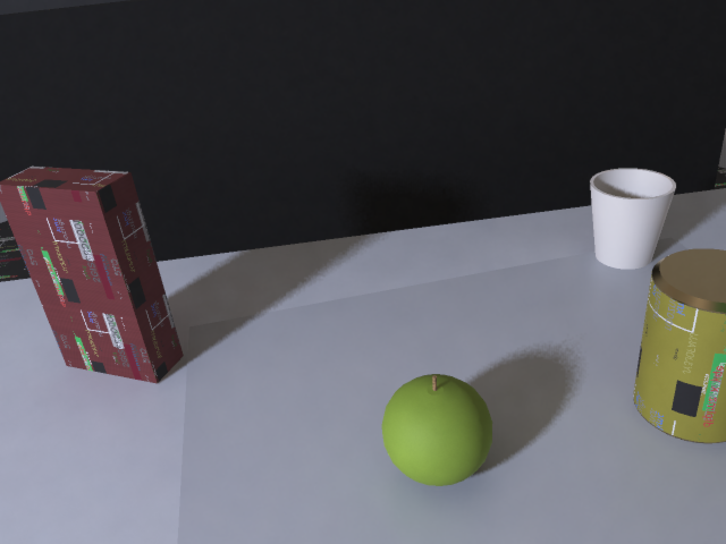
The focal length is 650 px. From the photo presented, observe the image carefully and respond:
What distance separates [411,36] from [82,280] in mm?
487

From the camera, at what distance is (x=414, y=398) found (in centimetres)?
39.9

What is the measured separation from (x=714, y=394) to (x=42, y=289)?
495mm

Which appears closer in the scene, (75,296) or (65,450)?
(65,450)

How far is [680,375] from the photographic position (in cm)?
40.8

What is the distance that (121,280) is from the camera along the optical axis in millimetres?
487

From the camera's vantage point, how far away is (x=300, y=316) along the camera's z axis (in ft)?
1.979

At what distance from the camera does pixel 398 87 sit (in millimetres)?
812

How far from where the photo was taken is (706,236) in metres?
0.664

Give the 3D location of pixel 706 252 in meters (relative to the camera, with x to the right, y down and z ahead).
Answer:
(0.224, -0.013, 0.425)

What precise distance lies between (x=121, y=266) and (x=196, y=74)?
0.377 metres

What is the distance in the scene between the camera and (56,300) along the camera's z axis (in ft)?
1.730

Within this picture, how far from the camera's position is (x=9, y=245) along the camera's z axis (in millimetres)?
2530

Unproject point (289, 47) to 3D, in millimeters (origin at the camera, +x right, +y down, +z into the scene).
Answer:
(-87, -267, 775)

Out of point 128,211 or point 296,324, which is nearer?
point 128,211

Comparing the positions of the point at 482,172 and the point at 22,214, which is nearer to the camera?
the point at 22,214

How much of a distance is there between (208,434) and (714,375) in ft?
1.121
